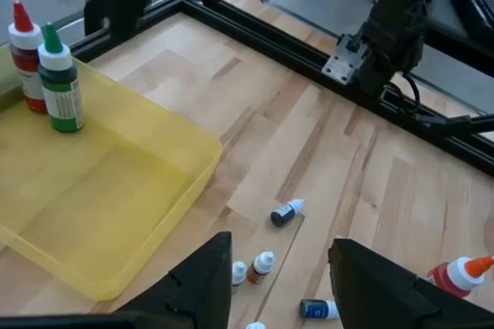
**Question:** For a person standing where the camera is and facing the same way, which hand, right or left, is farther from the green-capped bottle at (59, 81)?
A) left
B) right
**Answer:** B

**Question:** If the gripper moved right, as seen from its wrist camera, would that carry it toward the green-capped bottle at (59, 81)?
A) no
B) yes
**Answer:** A

